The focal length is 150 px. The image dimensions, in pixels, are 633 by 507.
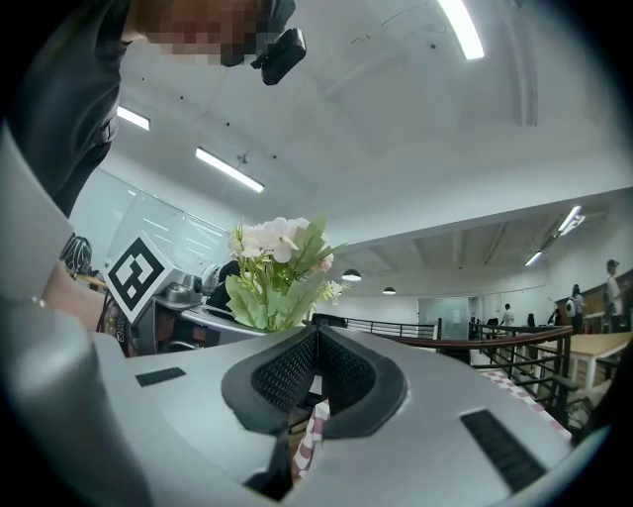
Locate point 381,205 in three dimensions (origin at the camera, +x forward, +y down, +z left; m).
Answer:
(1.842, -0.619, -0.846)

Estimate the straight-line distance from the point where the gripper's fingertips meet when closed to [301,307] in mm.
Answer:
55

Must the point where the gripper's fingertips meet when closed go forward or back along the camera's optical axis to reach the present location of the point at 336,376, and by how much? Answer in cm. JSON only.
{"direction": "back", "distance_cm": 2.8}

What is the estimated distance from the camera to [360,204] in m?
2.130

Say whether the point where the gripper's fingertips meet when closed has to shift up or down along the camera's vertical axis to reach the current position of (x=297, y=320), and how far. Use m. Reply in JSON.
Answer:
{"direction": "down", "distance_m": 0.026}

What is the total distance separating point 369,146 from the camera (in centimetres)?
201.5

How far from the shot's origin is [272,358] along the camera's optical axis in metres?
0.062

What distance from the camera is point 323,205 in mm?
2870

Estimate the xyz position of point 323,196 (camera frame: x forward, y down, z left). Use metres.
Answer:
(2.956, -1.144, -0.133)

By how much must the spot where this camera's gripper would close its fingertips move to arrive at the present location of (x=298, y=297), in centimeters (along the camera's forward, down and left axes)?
(5.2, -0.3, 1.4)

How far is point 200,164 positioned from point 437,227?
4337mm

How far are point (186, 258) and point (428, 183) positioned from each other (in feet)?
16.579

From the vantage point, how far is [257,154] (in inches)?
98.38

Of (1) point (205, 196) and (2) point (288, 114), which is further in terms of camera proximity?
(1) point (205, 196)

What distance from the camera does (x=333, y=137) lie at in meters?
2.027

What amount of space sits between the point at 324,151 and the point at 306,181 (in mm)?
807

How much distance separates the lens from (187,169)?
8.639ft

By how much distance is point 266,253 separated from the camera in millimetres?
158

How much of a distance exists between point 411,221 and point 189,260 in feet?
15.357

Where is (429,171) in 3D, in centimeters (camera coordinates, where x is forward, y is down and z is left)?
(139.6, -95.4, -133.1)

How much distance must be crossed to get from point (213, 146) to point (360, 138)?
2.837 m

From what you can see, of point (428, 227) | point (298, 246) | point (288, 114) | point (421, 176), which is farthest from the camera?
point (288, 114)

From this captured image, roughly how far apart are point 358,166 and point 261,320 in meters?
2.813

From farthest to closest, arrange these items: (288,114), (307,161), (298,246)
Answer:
(307,161) → (288,114) → (298,246)

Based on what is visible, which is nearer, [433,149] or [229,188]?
[433,149]

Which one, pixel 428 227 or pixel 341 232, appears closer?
pixel 428 227

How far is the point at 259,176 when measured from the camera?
295.4 cm
